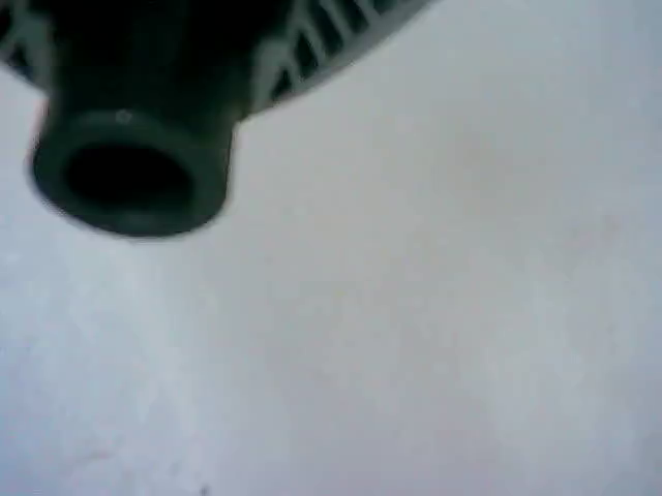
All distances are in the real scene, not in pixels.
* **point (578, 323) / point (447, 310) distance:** 5.2 cm.
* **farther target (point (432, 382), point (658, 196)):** Point (432, 382).
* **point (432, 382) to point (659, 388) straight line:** 8.9 cm.
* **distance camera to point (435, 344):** 21.0 cm.
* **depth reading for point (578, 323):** 19.3 cm.
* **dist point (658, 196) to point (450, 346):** 10.1 cm.
